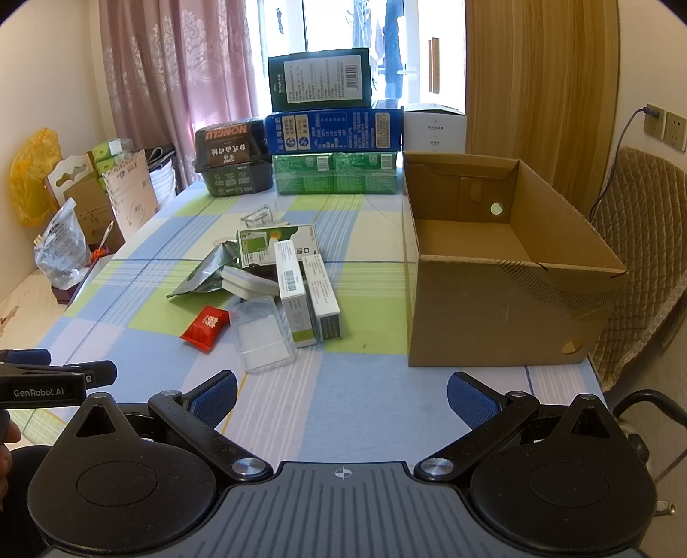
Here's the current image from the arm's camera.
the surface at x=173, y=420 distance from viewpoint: 69 mm.
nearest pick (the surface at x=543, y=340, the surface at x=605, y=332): The surface at x=543, y=340.
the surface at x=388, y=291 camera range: 417 mm.
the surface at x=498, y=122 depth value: 679 mm.
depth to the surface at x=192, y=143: 1507 mm.
